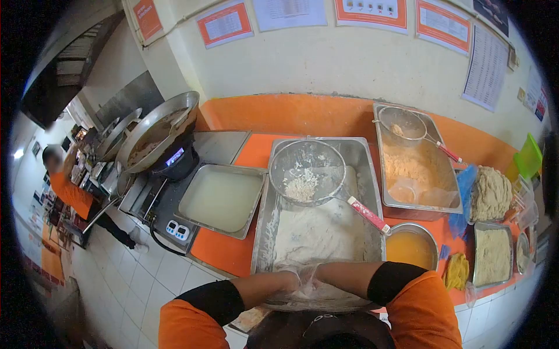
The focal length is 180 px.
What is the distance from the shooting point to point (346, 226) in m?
0.546

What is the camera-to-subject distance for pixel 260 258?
421mm

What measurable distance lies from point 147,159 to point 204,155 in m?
0.405

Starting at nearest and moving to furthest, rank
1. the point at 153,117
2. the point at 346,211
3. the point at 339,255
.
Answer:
1. the point at 339,255
2. the point at 346,211
3. the point at 153,117

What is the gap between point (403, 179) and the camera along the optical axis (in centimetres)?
52.5

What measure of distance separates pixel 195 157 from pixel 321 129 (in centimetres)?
73.5

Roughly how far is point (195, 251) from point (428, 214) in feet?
2.758

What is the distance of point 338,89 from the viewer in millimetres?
765

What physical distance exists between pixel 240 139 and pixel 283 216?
53.8 cm

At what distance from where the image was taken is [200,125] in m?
1.086

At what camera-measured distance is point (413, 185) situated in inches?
20.52

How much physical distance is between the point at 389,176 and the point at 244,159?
64.3 cm

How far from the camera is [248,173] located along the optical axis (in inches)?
24.84

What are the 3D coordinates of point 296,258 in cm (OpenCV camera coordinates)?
(3.8, 24.6, 48.8)

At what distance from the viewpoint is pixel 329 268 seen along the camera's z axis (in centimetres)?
36.9

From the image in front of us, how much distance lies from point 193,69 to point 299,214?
994 mm

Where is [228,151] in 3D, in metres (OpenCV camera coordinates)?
(-0.287, -0.127, 0.902)

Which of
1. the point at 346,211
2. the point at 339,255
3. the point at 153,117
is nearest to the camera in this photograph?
the point at 339,255

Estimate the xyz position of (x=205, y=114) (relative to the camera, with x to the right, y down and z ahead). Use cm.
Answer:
(-55.4, -43.8, 114.0)

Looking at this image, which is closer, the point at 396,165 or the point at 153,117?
the point at 396,165

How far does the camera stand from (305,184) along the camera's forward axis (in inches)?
22.97

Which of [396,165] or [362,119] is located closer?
[396,165]
